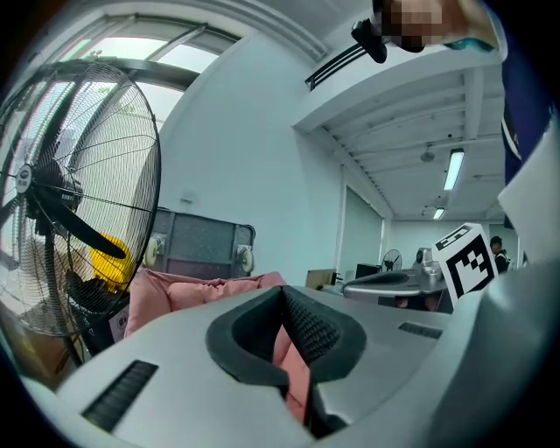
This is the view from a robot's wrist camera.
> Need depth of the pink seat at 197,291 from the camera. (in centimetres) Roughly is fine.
40 centimetres, roughly.
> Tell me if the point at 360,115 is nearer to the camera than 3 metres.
yes
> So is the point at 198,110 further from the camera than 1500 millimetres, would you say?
no
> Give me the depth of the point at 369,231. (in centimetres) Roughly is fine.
About 331 centimetres.
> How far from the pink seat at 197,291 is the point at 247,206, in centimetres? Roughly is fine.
The distance is about 82 centimetres.
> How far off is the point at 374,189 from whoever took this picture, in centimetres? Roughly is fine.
It's about 292 centimetres away.
